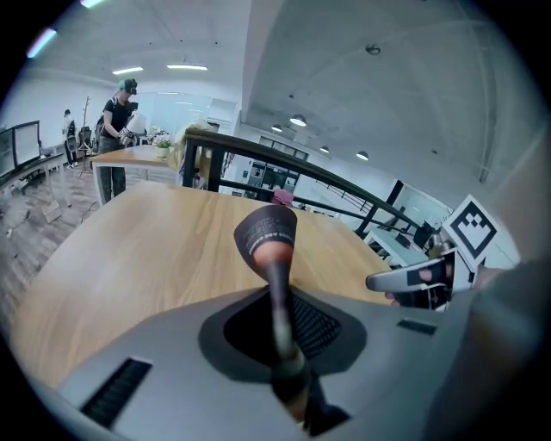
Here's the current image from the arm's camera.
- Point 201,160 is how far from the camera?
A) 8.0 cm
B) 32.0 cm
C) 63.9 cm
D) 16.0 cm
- C)
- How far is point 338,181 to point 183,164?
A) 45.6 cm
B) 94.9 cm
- B)
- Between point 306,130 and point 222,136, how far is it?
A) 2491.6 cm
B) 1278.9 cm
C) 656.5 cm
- C)
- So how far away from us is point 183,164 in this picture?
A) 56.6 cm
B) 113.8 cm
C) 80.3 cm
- A)
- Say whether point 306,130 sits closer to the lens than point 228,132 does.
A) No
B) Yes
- A)
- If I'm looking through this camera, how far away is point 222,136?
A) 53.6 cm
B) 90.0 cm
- A)
